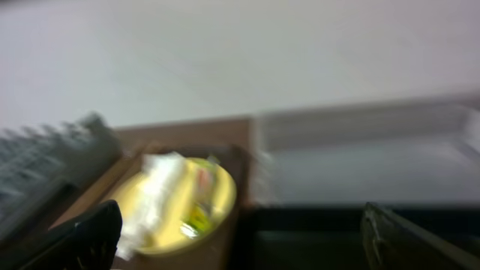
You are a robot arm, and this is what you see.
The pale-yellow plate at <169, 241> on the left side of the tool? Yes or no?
yes
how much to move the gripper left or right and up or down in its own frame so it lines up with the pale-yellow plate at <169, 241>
Go 0.089 meters to the left and 0.182 meters down.
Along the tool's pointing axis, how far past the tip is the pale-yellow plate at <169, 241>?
Something like 0.152 meters.
